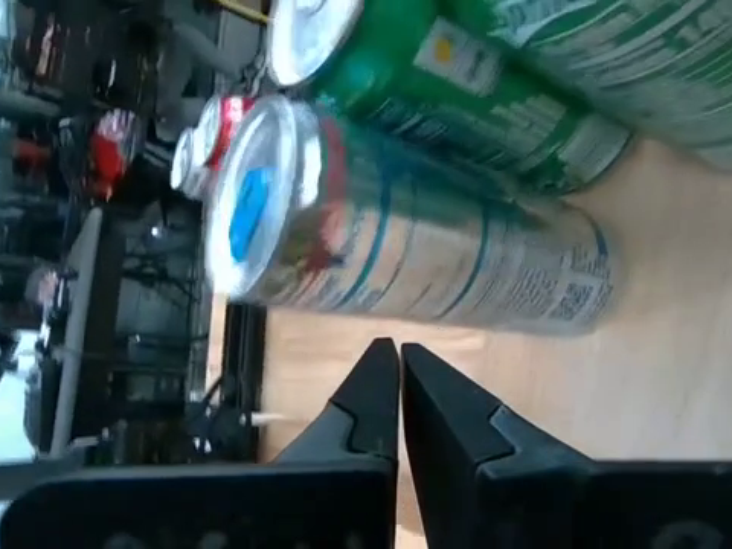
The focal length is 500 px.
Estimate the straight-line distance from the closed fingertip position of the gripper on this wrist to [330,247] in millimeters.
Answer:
35

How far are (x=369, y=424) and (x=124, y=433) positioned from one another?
47.1 cm

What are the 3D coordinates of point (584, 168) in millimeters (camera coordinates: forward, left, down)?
(181, -80, -39)

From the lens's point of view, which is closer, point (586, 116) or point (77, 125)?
point (586, 116)

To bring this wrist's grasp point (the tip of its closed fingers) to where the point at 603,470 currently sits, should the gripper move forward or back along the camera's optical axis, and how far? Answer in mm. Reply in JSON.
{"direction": "back", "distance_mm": 73}

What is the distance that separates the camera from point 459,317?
0.164 metres

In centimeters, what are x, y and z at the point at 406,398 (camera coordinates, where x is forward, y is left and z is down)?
(8.5, -0.7, 2.1)

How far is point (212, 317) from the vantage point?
0.693 metres

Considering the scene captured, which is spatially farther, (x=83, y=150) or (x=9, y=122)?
(x=9, y=122)

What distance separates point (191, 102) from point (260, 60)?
0.557 metres

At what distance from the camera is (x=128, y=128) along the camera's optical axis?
2224mm

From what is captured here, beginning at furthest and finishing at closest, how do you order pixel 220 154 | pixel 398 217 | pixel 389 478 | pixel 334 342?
pixel 334 342 > pixel 220 154 > pixel 398 217 > pixel 389 478

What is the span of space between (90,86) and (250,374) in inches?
76.07

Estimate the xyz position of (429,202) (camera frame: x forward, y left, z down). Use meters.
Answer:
(0.140, -0.018, -0.020)

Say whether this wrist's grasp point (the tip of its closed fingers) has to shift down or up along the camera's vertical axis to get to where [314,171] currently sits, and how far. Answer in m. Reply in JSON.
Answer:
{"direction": "up", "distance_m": 0.043}

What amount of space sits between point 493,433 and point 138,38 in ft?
8.131

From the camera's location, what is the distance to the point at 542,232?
16.7 cm

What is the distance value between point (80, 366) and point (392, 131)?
2.731ft

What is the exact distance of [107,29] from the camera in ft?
6.631

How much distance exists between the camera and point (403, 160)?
13.9 centimetres

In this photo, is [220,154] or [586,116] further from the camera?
[220,154]

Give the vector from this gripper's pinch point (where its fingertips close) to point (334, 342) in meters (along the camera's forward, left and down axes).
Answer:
(0.315, 0.036, 0.039)

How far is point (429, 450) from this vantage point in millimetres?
78

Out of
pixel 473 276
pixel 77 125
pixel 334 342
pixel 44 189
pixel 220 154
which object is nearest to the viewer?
pixel 473 276

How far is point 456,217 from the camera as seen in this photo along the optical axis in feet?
0.480

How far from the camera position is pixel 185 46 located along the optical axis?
299.7cm

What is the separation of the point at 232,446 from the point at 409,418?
0.469 metres
